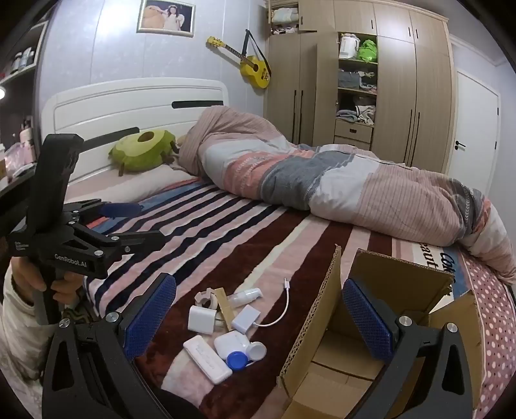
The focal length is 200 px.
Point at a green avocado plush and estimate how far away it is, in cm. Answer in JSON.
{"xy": [142, 150], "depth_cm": 74.1}
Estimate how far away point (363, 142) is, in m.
1.731
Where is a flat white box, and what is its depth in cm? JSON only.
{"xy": [207, 358], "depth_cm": 23.1}
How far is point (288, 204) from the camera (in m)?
0.654
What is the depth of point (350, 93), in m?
1.624
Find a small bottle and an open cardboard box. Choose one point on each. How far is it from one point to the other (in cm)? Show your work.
Small bottle: at (245, 296), depth ≈ 33.3 cm
Open cardboard box: at (371, 364), depth ≈ 20.8 cm
Gap across the image ≈ 21.7 cm
Depth gap = 33.3 - 20.8 = 12.5 cm
Straight-line distance = sqrt(gap across the image^2 + depth gap^2) = sqrt(21.7^2 + 12.5^2) = 25.0 cm
